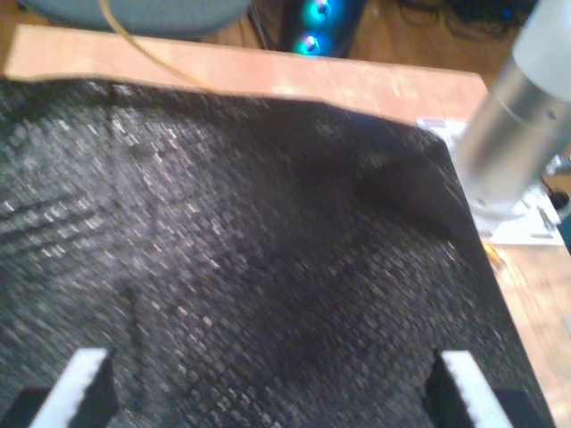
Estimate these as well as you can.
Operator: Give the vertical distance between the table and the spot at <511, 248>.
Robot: 0.0 cm
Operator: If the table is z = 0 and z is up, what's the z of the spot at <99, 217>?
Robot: 7.8 cm
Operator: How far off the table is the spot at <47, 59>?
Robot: 0.0 cm
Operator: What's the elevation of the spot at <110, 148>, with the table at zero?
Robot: 8.3 cm
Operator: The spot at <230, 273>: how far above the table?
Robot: 8.0 cm
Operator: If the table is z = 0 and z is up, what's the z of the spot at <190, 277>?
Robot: 7.8 cm
